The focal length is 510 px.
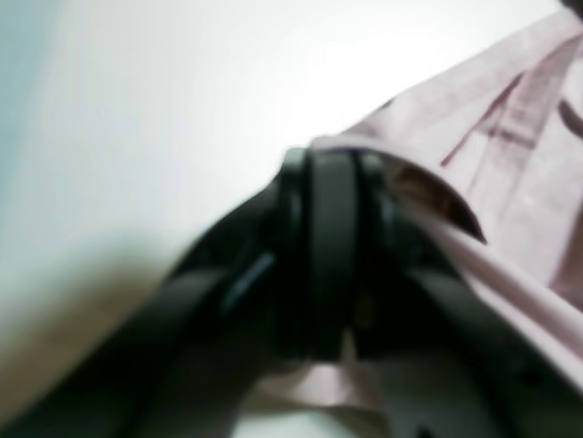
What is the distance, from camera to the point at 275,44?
0.617ft

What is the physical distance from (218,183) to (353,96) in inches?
2.48

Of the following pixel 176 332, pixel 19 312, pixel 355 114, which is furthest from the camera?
pixel 355 114

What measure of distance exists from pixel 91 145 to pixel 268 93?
0.06m

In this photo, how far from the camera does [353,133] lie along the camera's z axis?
0.19 metres

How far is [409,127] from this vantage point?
196 mm

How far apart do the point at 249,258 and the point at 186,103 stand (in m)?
0.10

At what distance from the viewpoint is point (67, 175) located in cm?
16.0

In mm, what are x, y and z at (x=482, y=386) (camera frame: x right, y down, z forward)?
(23, 20, 61)

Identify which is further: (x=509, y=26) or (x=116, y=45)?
(x=509, y=26)

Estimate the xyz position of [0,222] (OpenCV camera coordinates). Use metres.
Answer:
(-0.084, 0.001, 0.152)

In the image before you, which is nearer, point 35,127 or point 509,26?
point 35,127

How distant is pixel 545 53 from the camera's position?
226mm

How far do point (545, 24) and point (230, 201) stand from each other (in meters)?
0.17

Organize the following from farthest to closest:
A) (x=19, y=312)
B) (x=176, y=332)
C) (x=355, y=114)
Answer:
1. (x=355, y=114)
2. (x=19, y=312)
3. (x=176, y=332)

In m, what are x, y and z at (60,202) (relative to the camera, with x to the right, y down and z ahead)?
(-0.069, -0.005, 0.158)

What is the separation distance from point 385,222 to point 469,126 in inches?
5.20

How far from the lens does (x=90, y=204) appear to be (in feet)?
0.53

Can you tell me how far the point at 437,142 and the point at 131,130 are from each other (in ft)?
0.38

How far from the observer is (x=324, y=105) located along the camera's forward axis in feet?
0.62

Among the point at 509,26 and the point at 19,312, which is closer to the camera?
the point at 19,312

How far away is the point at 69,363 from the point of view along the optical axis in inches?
5.92

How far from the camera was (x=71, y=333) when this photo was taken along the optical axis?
15.2 centimetres
